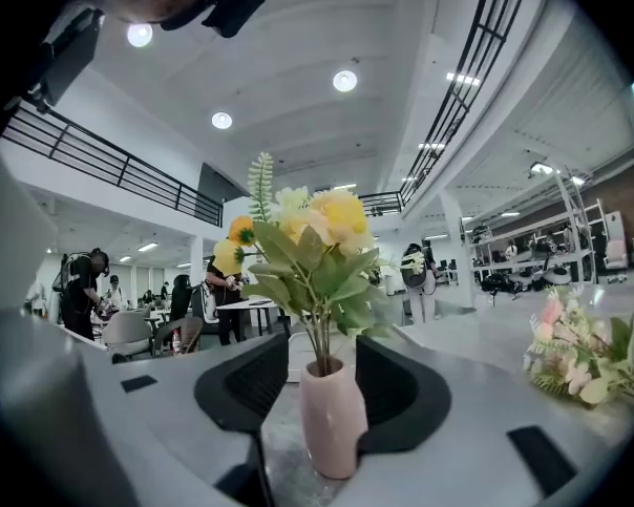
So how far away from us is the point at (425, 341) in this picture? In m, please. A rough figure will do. 0.3 metres.
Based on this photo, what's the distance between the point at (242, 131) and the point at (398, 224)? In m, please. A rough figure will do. 5.0 metres
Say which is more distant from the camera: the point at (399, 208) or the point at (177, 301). The point at (399, 208).
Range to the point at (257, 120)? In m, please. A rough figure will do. The depth is 3.2 metres.
